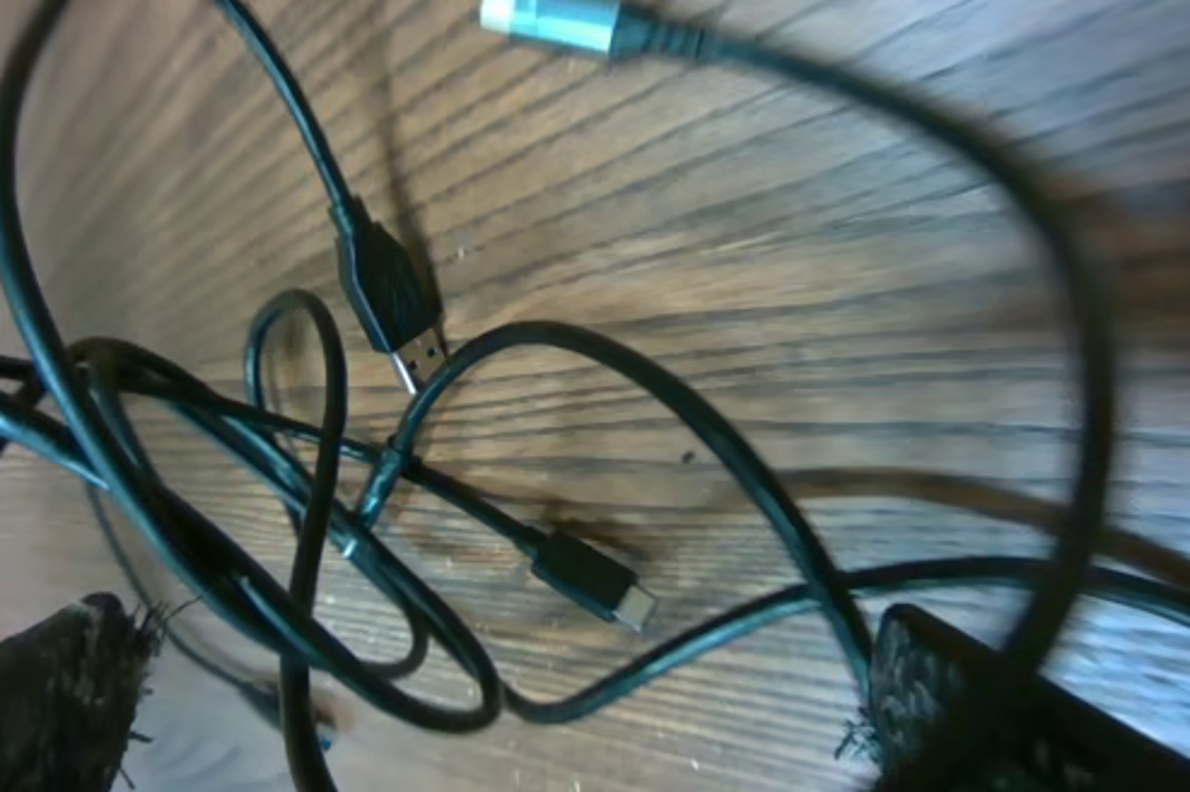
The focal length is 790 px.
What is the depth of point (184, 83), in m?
0.228
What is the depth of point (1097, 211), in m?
0.110
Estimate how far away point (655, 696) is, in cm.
18.5
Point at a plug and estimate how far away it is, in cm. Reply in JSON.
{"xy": [580, 571], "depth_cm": 17.5}
